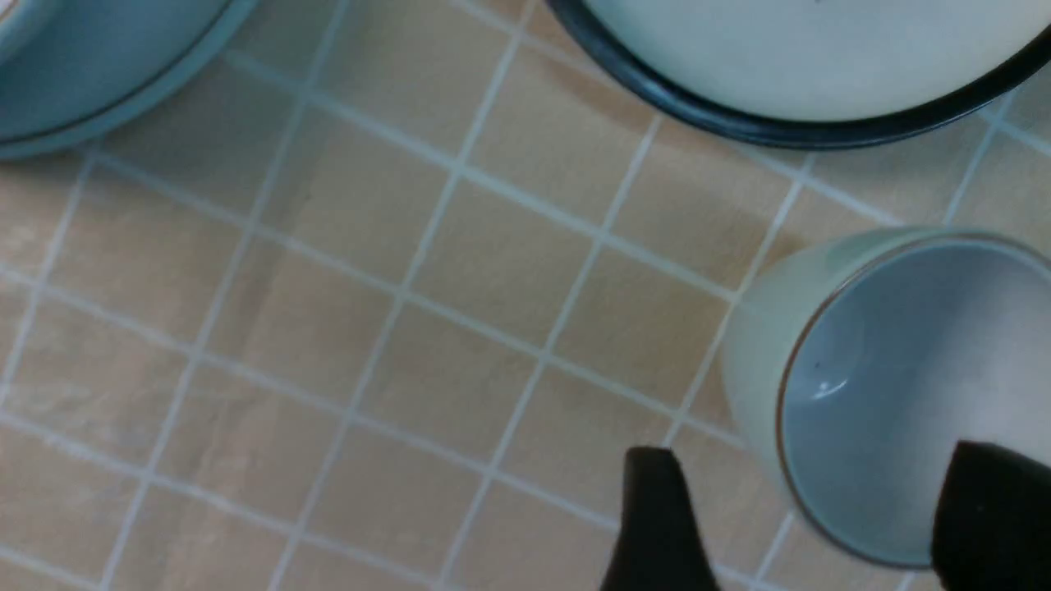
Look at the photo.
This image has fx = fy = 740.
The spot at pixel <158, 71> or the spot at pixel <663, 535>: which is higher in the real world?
spot at pixel <663, 535>
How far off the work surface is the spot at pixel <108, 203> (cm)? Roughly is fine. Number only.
0
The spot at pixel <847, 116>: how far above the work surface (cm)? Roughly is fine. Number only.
2
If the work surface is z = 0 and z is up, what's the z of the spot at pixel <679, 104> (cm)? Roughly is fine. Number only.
2
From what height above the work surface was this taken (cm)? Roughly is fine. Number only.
22
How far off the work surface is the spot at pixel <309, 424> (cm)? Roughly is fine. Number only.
0
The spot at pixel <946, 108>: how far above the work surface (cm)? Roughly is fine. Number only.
2
